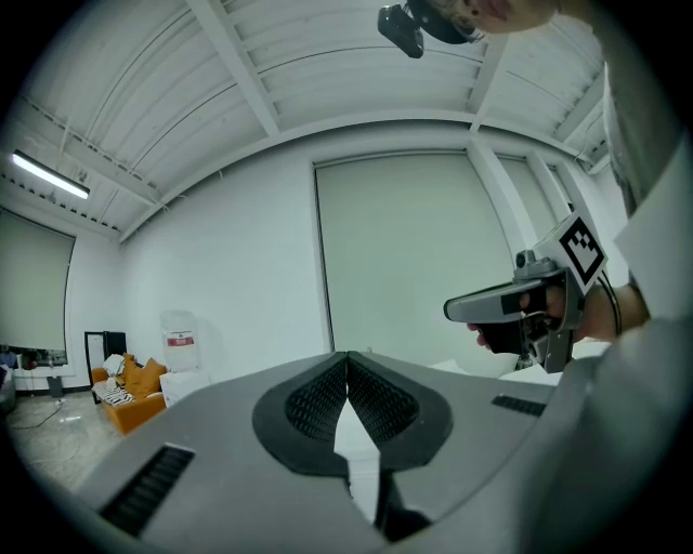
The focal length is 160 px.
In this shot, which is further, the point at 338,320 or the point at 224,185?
the point at 224,185

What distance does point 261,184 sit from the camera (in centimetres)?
125.7

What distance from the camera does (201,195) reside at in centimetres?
139.0

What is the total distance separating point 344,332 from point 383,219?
2.943ft

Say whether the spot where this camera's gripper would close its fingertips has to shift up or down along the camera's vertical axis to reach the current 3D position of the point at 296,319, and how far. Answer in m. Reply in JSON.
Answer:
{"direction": "down", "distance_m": 0.229}

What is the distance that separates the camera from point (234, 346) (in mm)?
1002

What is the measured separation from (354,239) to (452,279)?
0.780 metres

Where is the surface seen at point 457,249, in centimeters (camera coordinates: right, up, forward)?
(84.8, 19.6, 110.6)

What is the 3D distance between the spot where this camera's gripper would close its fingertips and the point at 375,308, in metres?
1.016

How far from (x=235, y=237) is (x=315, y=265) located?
2.502 ft

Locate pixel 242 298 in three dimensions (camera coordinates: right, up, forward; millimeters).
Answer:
(-759, -169, 1066)

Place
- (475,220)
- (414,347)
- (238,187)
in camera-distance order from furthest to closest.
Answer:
(238,187), (475,220), (414,347)

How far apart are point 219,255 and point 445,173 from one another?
7.043 feet

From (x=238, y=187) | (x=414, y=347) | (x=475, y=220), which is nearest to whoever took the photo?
(x=414, y=347)

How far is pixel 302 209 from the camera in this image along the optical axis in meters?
1.136

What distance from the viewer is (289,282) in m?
1.037

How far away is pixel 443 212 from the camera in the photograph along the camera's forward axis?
1177 millimetres

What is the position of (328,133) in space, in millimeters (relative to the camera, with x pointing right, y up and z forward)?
(-173, 1367, 1284)

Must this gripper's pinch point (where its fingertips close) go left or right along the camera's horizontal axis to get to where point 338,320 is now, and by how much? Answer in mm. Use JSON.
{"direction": "left", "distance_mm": 65}

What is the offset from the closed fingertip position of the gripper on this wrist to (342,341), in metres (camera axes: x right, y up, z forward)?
(-0.034, -0.403, 0.962)

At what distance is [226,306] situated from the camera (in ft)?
3.511

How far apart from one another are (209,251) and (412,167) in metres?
1.990

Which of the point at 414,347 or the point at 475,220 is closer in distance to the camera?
the point at 414,347

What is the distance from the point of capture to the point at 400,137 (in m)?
1.183

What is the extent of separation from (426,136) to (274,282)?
181.4 cm

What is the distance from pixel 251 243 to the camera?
114.1 centimetres

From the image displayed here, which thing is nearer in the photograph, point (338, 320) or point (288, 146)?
point (338, 320)
